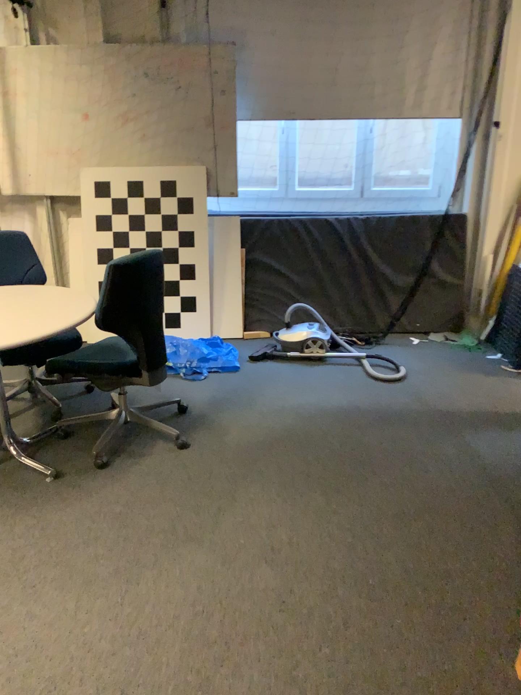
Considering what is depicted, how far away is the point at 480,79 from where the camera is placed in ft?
12.9

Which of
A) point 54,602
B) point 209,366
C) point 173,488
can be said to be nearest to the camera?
point 54,602

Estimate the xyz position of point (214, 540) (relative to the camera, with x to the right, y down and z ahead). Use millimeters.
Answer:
(-172, 766, 2201)

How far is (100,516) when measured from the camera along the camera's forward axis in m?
2.34

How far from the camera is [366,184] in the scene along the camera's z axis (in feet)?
15.5

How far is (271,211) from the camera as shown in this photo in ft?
14.7

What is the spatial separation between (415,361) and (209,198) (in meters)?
1.89

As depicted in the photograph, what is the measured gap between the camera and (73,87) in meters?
4.09

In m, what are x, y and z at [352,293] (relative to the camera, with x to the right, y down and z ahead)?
(0.71, -0.36, 4.40)

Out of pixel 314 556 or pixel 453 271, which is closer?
pixel 314 556

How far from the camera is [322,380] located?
3623mm

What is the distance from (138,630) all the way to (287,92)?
3576 mm

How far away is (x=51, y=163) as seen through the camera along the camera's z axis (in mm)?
4285

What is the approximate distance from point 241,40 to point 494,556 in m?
3.58

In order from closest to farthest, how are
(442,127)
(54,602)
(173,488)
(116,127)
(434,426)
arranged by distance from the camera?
1. (54,602)
2. (173,488)
3. (434,426)
4. (116,127)
5. (442,127)

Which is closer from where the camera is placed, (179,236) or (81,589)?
(81,589)

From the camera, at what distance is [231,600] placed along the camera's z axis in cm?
192

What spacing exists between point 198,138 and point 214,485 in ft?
8.64

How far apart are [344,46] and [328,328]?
1988mm

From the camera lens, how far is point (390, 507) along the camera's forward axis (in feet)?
7.81

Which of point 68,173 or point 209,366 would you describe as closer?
point 209,366

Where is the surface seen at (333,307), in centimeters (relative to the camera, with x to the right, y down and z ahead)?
(57, -25, 442)

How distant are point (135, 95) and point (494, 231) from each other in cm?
274
